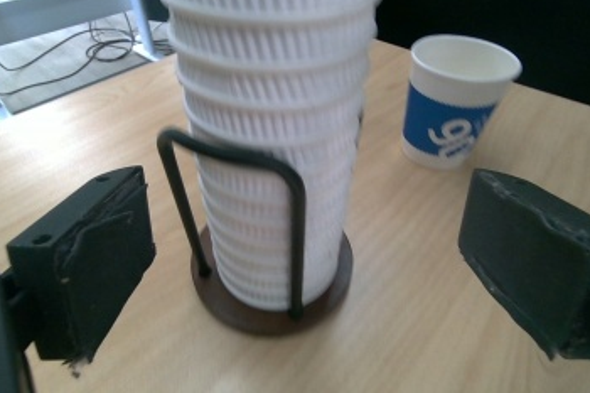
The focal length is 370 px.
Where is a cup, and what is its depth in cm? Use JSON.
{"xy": [466, 68], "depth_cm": 30.5}
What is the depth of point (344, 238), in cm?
25.4
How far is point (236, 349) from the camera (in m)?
0.209
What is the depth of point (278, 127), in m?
0.128
